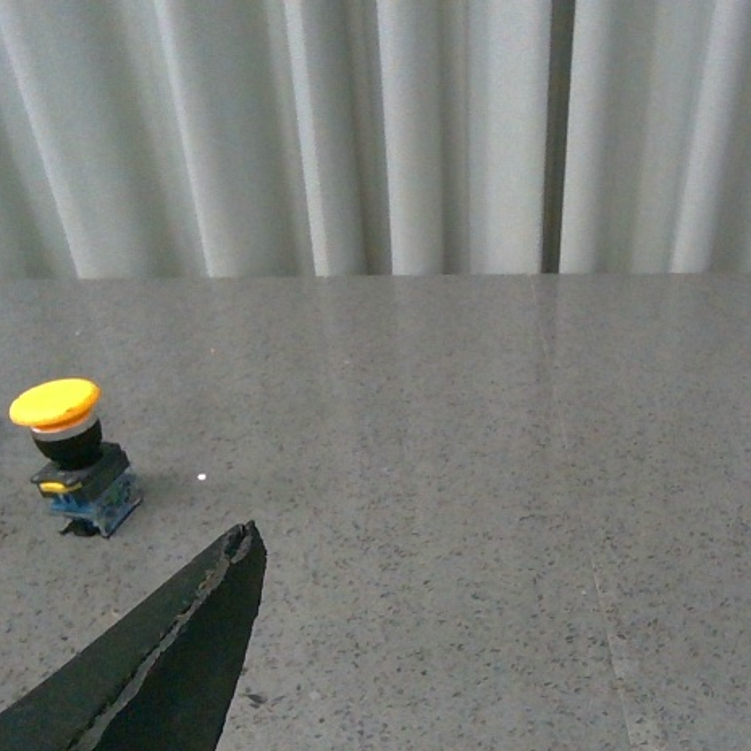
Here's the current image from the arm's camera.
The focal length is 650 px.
Which way should the end effector shift to line up with the yellow cap at pixel (x=57, y=404), left or right? Left.
gripper pushed 0.5 metres where it points... still short of the yellow cap at pixel (x=57, y=404)? Return a boolean. False
